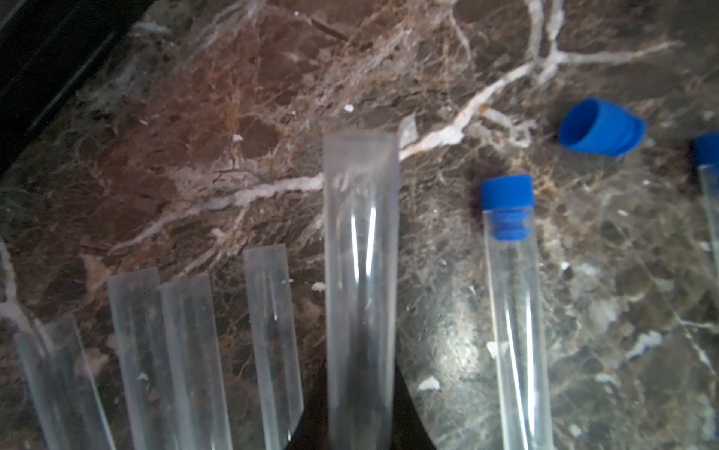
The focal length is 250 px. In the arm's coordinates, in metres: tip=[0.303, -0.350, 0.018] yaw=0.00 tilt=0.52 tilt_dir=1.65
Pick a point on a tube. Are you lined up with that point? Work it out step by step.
Tube: at (517, 330)
Spot straight below the gripper: (353, 357)
Error right in the image ≈ 0.061 m
Error up in the image ≈ 0.011 m
Image right, in the arm's axes = (cos(yaw), sin(yaw)) = (cos(0.00), sin(0.00)) = (1.000, 0.000)
Image up, in the arm's axes = (-sin(yaw), cos(yaw)) = (0.000, 1.000)
Move = error right * image right + error up * image up = 0.061 * (1.000, 0.000) + 0.011 * (0.000, 1.000) = (0.061, 0.011) m
New position = tip + move = (0.303, -0.350) + (0.061, 0.011) = (0.364, -0.339) m
Length of the move = sqrt(0.061^2 + 0.011^2) = 0.062 m
Lined up (within 0.02 m)? 0.062 >= 0.02, so no
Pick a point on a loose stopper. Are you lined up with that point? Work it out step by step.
Loose stopper: at (601, 126)
Spot straight below the gripper: (353, 357)
Error right in the image ≈ 0.081 m
Error up in the image ≈ 0.077 m
Image right, in the arm's axes = (cos(yaw), sin(yaw)) = (cos(0.00), sin(0.00)) = (1.000, 0.000)
Image up, in the arm's axes = (-sin(yaw), cos(yaw)) = (0.000, 1.000)
Move = error right * image right + error up * image up = 0.081 * (1.000, 0.000) + 0.077 * (0.000, 1.000) = (0.081, 0.077) m
New position = tip + move = (0.303, -0.350) + (0.081, 0.077) = (0.384, -0.273) m
Length of the move = sqrt(0.081^2 + 0.077^2) = 0.112 m
Lined up (within 0.02 m)? 0.112 >= 0.02, so no
